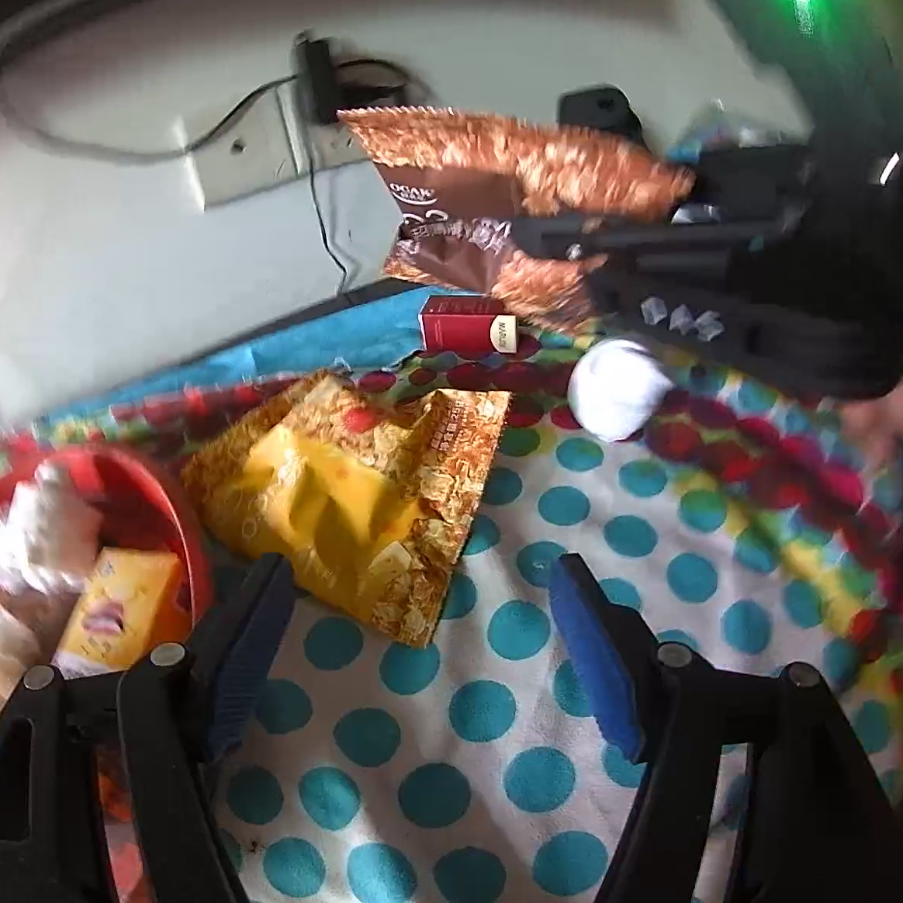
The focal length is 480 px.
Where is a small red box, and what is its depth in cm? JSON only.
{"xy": [473, 326], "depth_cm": 29.7}
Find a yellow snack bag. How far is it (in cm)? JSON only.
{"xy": [365, 495], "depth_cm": 19.8}
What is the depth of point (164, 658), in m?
0.07
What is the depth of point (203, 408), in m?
0.29
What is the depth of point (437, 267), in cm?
17.7
